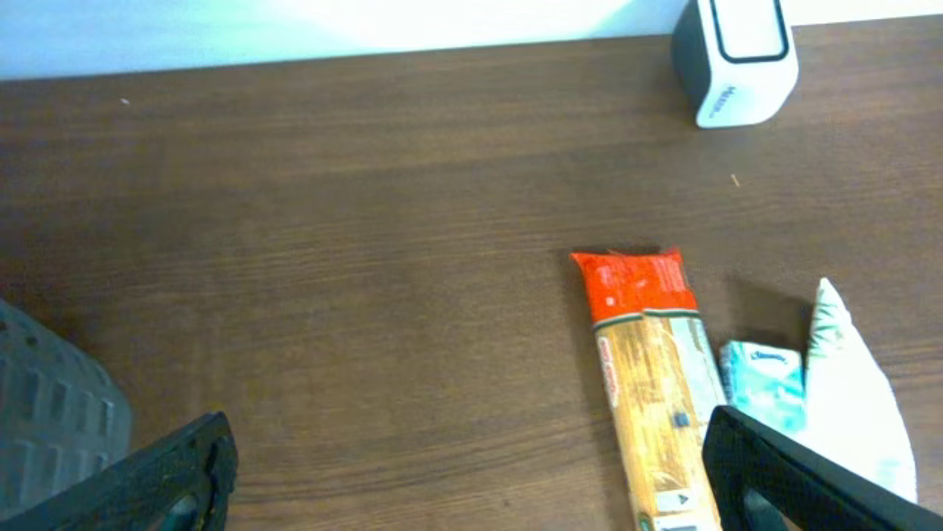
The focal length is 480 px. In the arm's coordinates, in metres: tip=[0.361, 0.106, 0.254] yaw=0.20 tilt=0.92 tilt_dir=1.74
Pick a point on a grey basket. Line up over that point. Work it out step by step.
Grey basket: at (64, 404)
Going straight down, the gripper lands at: (452, 483)
Gap right in the picture ≈ -0.209 m
Gap up in the picture ≈ 0.032 m
Picture right, in the arm's axes = (cos(yaw), sin(yaw)) = (cos(0.20), sin(0.20)) = (0.980, 0.199)
Picture up, in the arm's axes = (-sin(yaw), cos(yaw)) = (-0.199, 0.980)
Move = gap right × picture right + gap up × picture up = -0.209 × (0.980, 0.199) + 0.032 × (-0.199, 0.980) = (-0.211, -0.010) m
Target = tip + move = (0.361, 0.106) + (-0.211, -0.010) = (0.150, 0.096) m
Distance to move = √((-0.211)² + (-0.010)²) = 0.211 m
Lined up before moving (within 0.02 m)? 0.211 ≥ 0.02, so no
